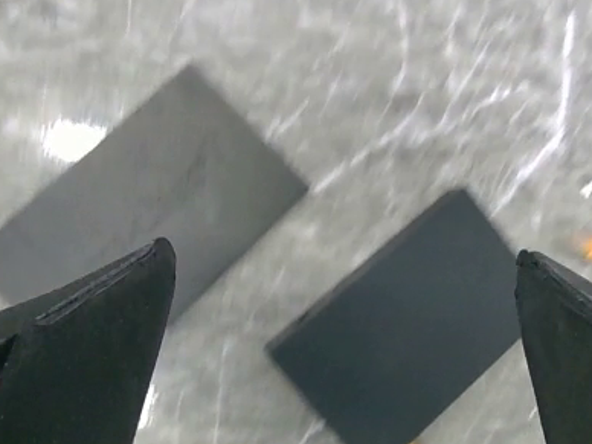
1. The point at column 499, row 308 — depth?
Roughly 36.8 cm
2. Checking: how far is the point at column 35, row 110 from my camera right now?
Roughly 35.7 cm
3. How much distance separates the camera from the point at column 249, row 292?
Roughly 37.3 cm
